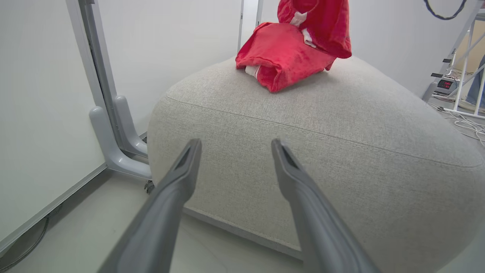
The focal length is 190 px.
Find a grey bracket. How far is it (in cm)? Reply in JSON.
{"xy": [135, 146], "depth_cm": 59.4}
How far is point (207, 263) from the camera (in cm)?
39.7
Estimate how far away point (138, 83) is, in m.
0.582
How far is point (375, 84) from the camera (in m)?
0.360
